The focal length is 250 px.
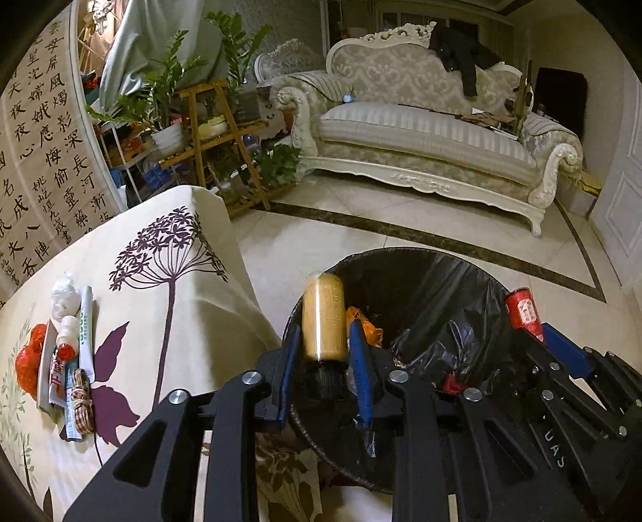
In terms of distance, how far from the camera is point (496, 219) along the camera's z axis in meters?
1.226

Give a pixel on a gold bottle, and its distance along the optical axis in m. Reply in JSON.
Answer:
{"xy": [323, 317], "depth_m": 0.112}

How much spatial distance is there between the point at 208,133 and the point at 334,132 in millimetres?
681

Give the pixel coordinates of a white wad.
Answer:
(64, 299)

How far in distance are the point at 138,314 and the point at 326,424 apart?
0.601 ft

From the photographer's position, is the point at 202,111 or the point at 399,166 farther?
the point at 399,166

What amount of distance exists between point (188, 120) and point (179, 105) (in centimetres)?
12.3

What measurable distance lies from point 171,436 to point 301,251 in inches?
42.33

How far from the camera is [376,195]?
1.404m

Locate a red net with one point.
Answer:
[30,357]

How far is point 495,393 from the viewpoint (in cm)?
20.9

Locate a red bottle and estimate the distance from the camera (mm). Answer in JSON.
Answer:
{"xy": [522, 313], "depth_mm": 127}

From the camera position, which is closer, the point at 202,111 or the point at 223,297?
the point at 223,297

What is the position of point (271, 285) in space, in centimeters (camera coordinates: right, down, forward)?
(-21.4, 6.2, 98.6)

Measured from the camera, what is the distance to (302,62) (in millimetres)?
2439

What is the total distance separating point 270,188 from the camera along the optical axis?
1325mm

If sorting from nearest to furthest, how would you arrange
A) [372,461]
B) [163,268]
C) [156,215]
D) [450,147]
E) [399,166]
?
1. [372,461]
2. [163,268]
3. [156,215]
4. [450,147]
5. [399,166]

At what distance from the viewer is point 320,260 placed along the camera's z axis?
1.072 meters

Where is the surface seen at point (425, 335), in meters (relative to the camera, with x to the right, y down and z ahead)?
(0.133, 0.086, 0.295)

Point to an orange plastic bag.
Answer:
(368,327)

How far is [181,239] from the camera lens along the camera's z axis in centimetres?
21.3

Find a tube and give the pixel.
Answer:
(85, 317)

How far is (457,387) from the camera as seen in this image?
8.81 inches
